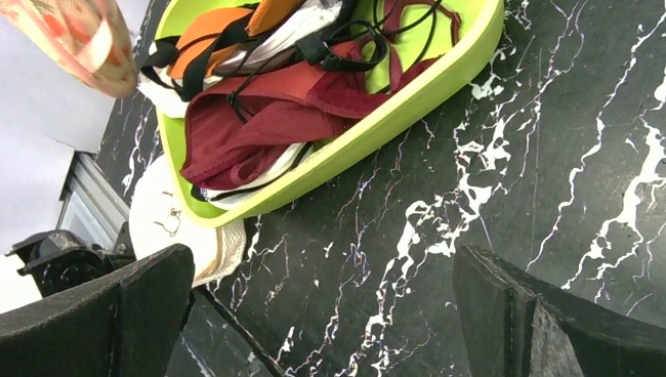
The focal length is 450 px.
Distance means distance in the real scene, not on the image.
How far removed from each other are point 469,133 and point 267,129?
16.1 centimetres

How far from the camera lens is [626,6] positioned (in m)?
0.291

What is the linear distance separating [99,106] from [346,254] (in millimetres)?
575

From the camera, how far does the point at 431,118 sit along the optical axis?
37.0 centimetres

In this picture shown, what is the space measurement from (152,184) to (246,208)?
0.743 ft

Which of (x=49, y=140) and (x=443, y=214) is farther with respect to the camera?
(x=49, y=140)

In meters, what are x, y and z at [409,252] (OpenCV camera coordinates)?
(0.064, 0.053, 0.366)

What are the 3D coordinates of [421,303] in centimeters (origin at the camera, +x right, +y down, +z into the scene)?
(7.2, 9.3, 35.3)

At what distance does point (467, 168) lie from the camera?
345 millimetres

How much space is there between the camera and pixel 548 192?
1.003 feet

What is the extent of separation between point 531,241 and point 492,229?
2.9 centimetres

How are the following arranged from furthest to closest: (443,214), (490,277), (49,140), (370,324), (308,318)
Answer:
(49,140) → (308,318) → (370,324) → (443,214) → (490,277)

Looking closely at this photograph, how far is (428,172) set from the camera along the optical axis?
365 mm

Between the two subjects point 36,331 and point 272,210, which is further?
point 272,210

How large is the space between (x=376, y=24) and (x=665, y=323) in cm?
30.6

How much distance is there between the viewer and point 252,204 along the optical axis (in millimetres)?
363

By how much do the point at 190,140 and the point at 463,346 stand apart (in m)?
0.311

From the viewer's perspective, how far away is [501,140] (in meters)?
0.331

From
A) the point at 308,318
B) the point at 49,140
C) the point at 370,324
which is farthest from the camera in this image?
the point at 49,140

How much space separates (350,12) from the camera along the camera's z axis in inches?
15.16

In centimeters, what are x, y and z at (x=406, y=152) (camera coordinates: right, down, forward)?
(6.3, -3.1, 38.1)

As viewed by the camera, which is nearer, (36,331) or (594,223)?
(36,331)

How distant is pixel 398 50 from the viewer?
39.1 cm
